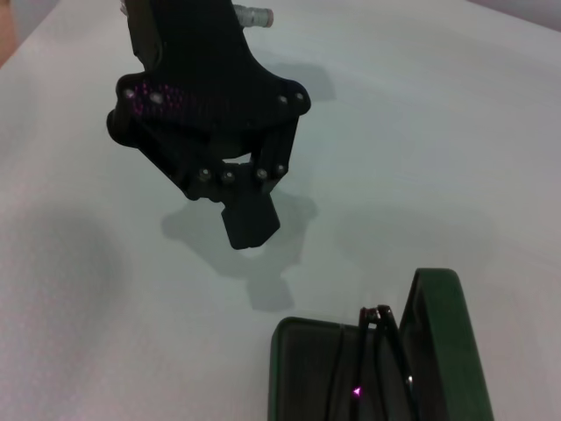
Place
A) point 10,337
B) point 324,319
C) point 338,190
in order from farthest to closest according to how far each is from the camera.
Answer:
point 338,190, point 324,319, point 10,337

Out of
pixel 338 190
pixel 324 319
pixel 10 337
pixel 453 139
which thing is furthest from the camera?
pixel 453 139

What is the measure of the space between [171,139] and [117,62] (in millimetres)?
221

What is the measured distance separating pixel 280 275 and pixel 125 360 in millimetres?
95

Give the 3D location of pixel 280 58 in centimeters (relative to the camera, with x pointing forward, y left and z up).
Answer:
(43.2, 0.4, 12.5)

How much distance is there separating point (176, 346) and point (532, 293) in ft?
0.751

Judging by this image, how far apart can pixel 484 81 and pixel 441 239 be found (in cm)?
21.3

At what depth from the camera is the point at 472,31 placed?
54.9 centimetres

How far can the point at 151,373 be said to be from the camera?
250 mm

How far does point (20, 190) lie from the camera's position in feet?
0.956

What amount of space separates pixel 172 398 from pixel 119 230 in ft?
0.319

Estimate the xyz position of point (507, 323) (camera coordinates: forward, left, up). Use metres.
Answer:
(0.325, -0.134, -0.067)

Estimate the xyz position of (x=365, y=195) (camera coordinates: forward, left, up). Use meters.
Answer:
(0.362, -0.054, 0.012)

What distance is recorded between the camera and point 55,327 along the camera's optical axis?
251 mm

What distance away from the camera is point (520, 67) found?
0.529 meters

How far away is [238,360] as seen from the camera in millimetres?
265

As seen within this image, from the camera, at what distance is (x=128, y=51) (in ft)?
1.266

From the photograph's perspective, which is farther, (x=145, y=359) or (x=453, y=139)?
(x=453, y=139)

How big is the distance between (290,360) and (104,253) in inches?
4.42

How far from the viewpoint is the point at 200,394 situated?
250 millimetres

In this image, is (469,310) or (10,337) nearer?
(10,337)

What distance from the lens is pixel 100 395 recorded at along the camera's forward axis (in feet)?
0.781

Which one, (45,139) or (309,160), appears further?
(309,160)
